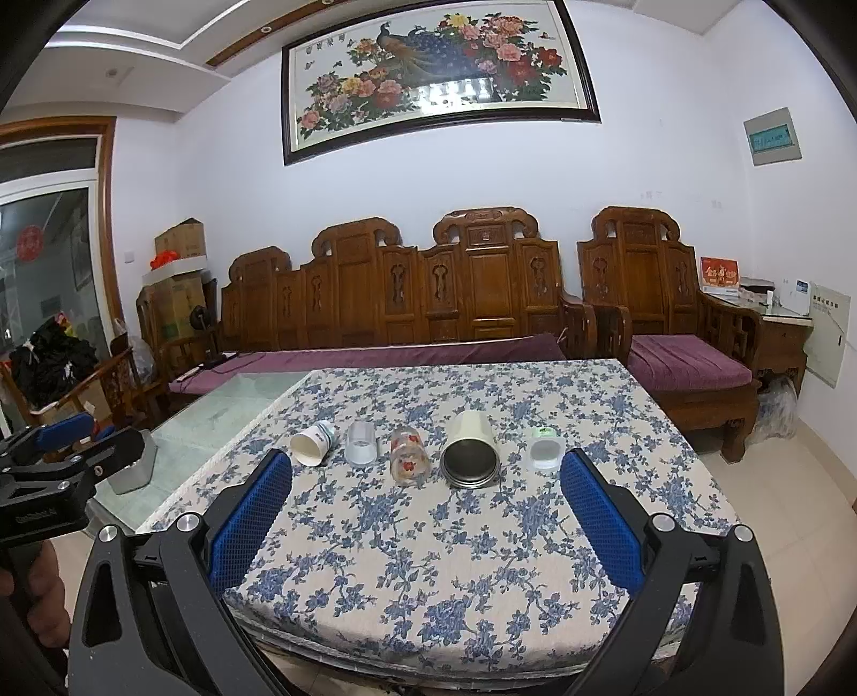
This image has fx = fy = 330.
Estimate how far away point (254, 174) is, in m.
1.695
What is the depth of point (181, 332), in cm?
169.7
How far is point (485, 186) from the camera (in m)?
1.480
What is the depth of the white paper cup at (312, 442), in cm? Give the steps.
Real size ≈ 6.8 cm
Edge pixels: (305, 428), (323, 461)
Apparent size = sqrt((323 - 305)^2 + (461 - 428)^2) = 38 px
Distance from the camera = focal length * real size / apparent size = 330 * 6.8 / 38 = 59.1 cm
